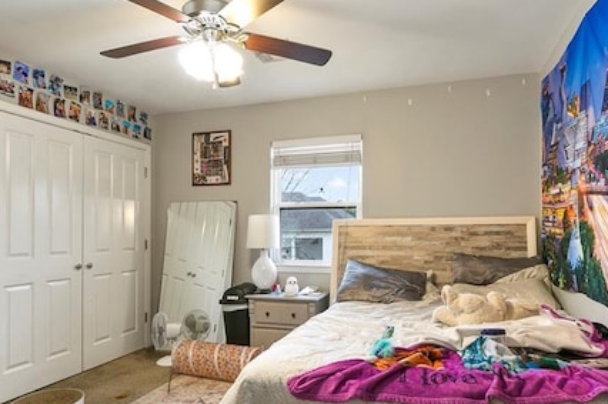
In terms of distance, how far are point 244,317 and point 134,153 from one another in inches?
76.8

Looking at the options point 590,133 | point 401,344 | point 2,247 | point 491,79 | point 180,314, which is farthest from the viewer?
point 180,314

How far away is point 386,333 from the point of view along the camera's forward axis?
1995 millimetres

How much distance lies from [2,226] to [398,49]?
2987mm

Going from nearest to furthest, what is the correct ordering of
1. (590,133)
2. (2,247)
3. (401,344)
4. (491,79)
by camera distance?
(401,344) < (590,133) < (2,247) < (491,79)

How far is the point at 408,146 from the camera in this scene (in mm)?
3654

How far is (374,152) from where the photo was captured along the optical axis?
3.74 metres

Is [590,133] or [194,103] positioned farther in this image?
[194,103]

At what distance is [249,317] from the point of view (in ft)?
11.8

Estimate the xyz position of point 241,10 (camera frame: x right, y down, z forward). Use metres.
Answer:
(-0.27, -0.81, 1.86)

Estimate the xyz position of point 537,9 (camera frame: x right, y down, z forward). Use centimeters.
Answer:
(129, -106, 240)

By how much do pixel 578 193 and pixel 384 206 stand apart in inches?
62.9

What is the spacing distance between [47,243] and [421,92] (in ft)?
10.7

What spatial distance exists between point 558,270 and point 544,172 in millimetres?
786

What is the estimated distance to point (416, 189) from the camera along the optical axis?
3611mm

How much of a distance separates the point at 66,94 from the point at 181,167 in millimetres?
1221

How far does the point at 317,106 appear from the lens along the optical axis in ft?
12.8

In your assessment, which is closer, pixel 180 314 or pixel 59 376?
pixel 59 376

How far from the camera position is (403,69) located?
10.7ft

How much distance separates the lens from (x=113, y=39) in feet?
9.05

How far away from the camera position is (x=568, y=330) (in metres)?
1.71

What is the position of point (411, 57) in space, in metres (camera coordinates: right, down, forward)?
(0.77, -1.02, 3.06)

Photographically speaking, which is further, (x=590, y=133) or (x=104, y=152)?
(x=104, y=152)
